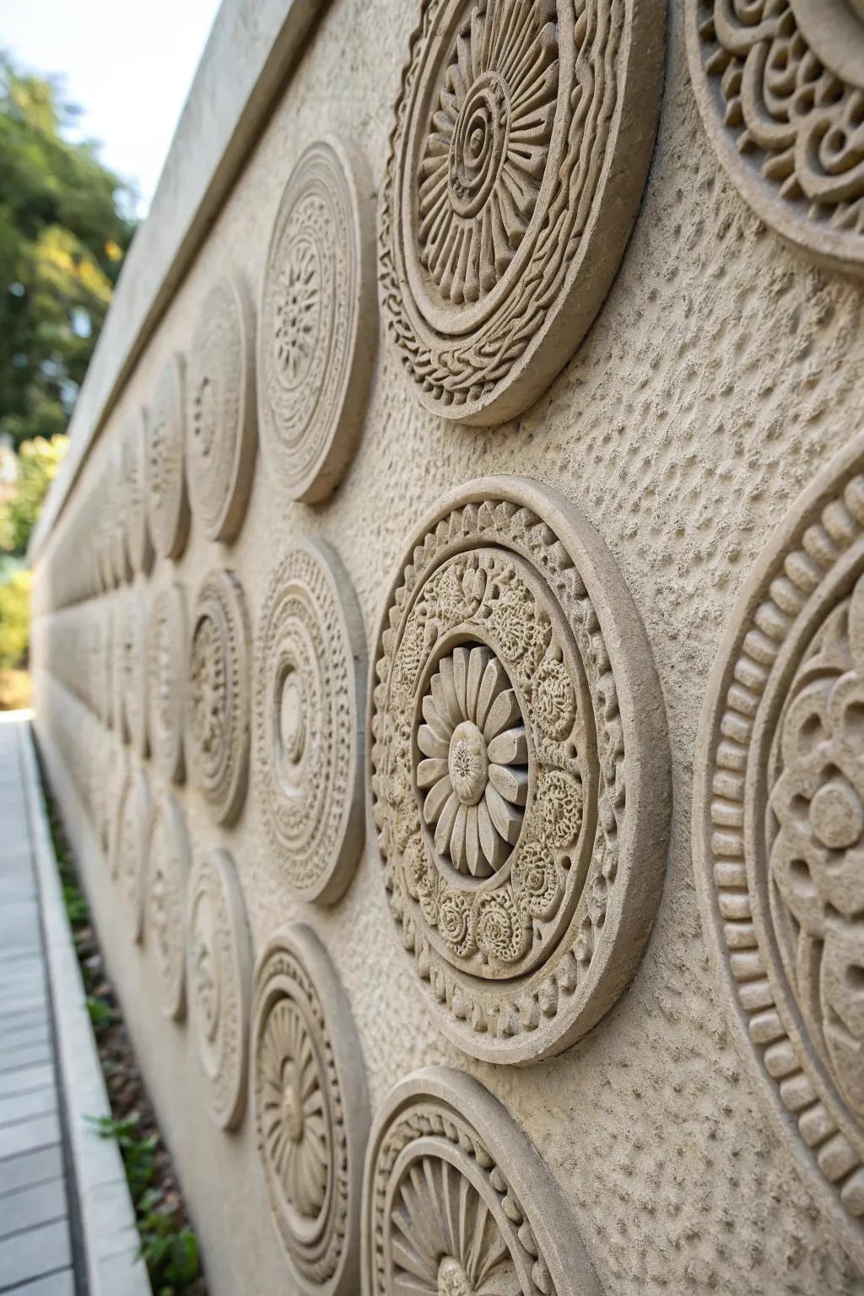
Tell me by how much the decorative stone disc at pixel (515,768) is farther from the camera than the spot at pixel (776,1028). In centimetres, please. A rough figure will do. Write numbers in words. twenty-three centimetres
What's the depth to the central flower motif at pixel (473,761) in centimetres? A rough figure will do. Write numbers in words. ninety-one centimetres
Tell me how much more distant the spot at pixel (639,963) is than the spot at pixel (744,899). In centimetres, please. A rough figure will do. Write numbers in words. ten centimetres
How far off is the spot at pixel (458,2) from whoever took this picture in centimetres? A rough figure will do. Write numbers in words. ninety-four centimetres
